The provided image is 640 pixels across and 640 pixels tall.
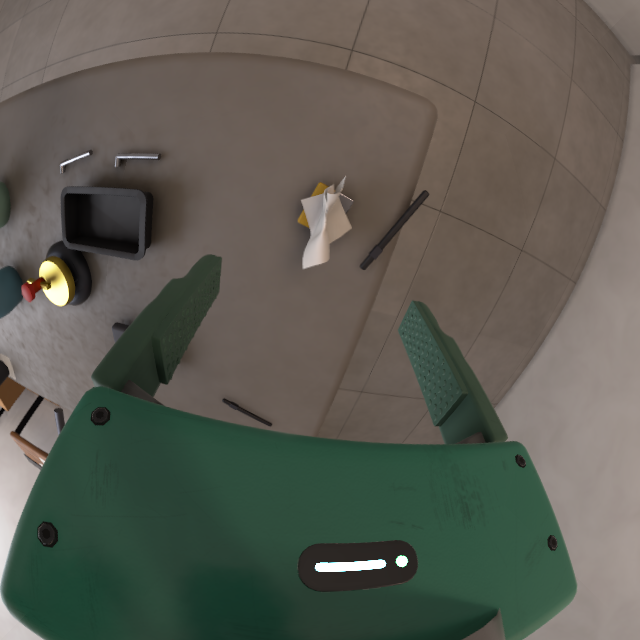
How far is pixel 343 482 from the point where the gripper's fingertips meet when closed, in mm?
112

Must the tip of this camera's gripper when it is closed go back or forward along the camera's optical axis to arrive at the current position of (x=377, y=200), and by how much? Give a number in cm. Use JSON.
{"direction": "forward", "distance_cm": 19.9}

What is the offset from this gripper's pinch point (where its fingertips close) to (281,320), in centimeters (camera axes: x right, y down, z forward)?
(-6.1, 1.4, 29.7)

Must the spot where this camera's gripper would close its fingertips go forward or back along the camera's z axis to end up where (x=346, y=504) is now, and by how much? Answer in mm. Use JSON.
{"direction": "back", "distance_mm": 108}

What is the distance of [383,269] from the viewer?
405 mm

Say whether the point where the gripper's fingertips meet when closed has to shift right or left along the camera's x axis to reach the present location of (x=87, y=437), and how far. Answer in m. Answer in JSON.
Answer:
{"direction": "left", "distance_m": 0.038}

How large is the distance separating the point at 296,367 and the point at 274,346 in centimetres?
6.1

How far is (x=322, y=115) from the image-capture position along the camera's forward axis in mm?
281

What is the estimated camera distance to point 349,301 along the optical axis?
1.404 ft

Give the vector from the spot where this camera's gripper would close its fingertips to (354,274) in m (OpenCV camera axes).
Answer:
(0.053, -0.055, 0.258)

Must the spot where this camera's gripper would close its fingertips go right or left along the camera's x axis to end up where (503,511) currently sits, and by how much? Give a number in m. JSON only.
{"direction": "right", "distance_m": 0.040}

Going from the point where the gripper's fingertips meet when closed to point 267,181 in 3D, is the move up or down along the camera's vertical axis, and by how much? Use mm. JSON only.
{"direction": "up", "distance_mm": 171}

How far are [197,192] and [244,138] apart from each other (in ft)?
0.33

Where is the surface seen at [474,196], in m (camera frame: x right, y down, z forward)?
(0.689, -0.551, 1.001)

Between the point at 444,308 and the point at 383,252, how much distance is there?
1.07 meters

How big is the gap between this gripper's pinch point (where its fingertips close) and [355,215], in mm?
253

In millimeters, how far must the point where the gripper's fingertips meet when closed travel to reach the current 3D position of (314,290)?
272

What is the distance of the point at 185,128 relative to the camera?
27.6 cm

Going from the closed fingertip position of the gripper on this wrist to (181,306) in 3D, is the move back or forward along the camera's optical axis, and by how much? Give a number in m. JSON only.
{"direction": "back", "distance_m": 0.056}

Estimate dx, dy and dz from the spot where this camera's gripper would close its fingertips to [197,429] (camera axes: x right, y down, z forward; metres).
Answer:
(-0.020, 0.032, -0.104)
